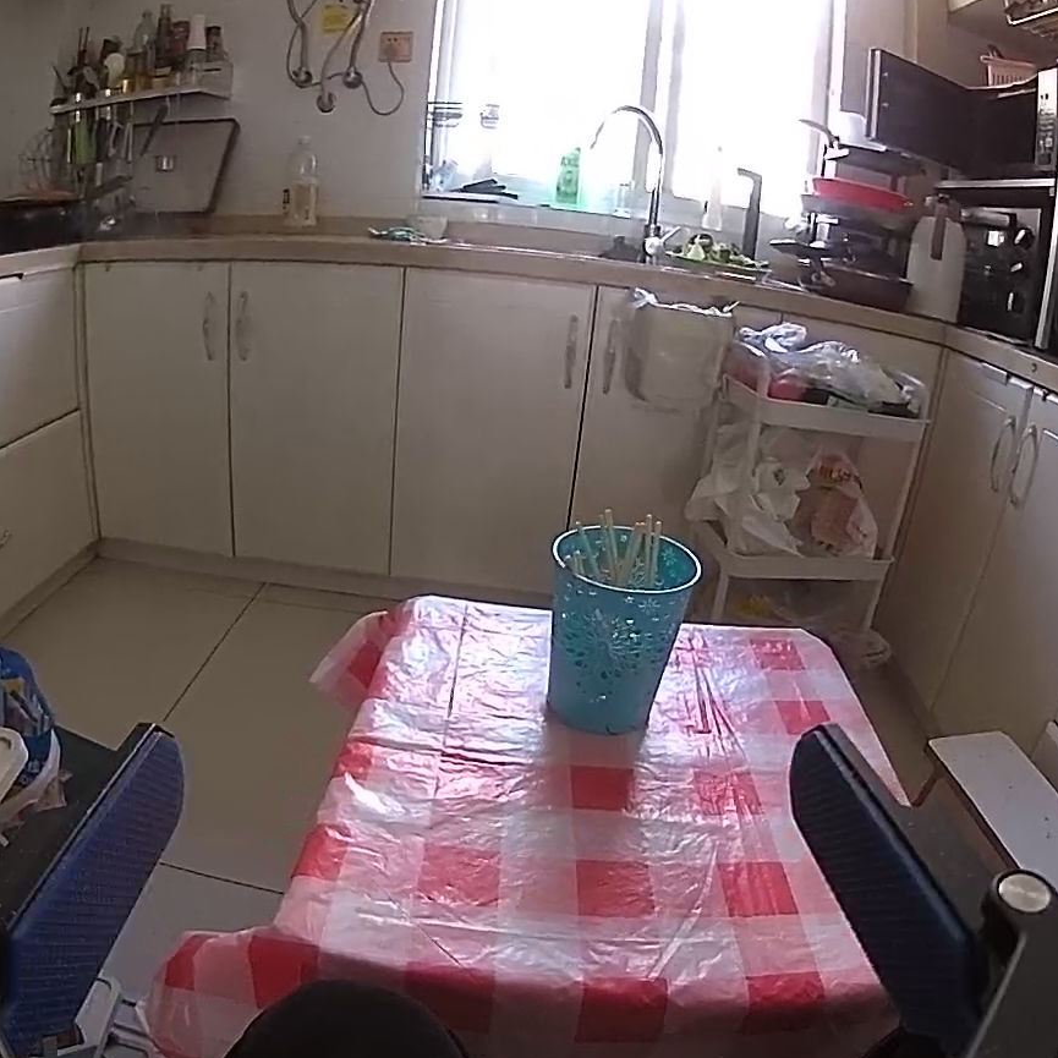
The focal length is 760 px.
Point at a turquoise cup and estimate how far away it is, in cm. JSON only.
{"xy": [620, 636], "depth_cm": 61.7}
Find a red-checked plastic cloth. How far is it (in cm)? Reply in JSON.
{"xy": [538, 875], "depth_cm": 49.8}
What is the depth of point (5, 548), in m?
1.318
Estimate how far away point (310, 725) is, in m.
1.269
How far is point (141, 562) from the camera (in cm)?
171.9
